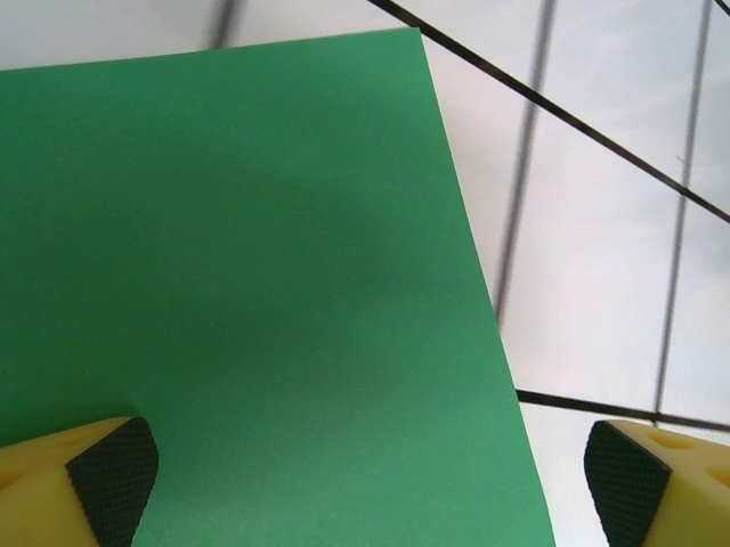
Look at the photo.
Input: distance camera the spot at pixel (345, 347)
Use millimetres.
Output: 116mm.
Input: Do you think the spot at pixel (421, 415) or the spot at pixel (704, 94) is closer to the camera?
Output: The spot at pixel (421, 415).
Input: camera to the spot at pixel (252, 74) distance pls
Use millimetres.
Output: 105mm.
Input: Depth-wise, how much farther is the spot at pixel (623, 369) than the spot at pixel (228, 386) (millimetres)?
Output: 75mm.
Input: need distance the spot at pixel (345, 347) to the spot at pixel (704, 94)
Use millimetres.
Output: 215mm.
